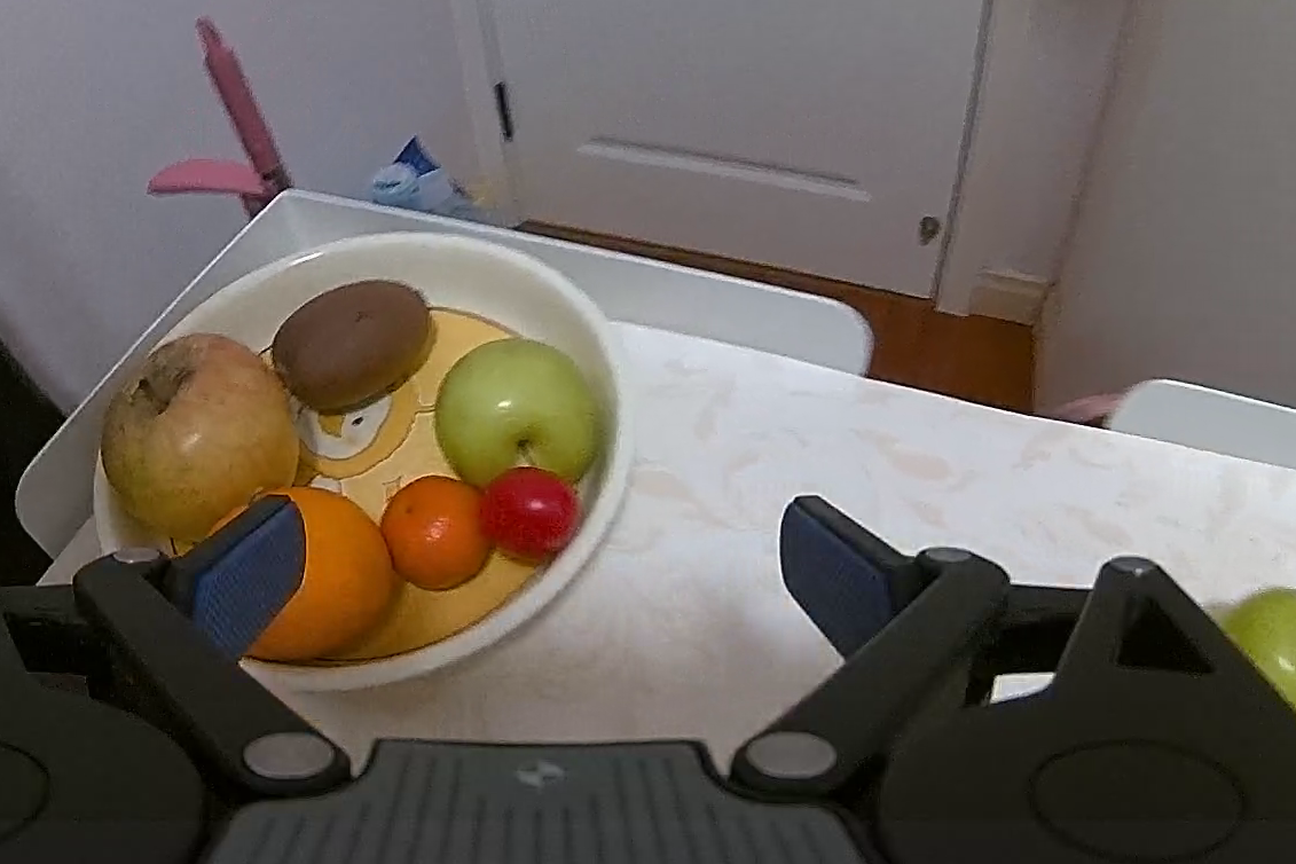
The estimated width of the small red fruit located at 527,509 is 2.9 cm.
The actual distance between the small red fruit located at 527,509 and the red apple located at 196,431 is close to 10.8 cm.
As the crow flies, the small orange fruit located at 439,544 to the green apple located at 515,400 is 5.1 cm.
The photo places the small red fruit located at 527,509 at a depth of 24.4 cm.
